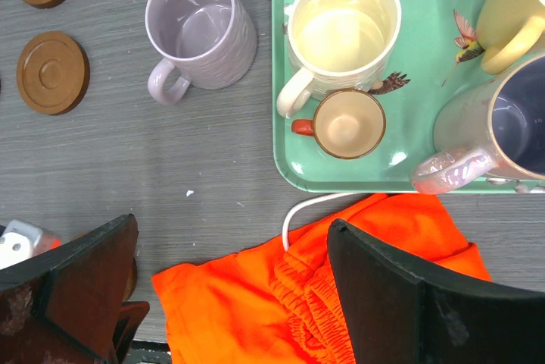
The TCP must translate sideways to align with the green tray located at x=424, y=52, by 19.6 centimetres right.
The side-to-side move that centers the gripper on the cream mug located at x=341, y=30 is 11.6 centimetres right.
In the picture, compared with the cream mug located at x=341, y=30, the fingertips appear lower.
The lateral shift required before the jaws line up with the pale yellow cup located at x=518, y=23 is 21.9 centimetres right.
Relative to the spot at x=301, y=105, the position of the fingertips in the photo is lower.
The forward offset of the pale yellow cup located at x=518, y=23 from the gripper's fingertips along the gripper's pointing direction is 17.2 centimetres.
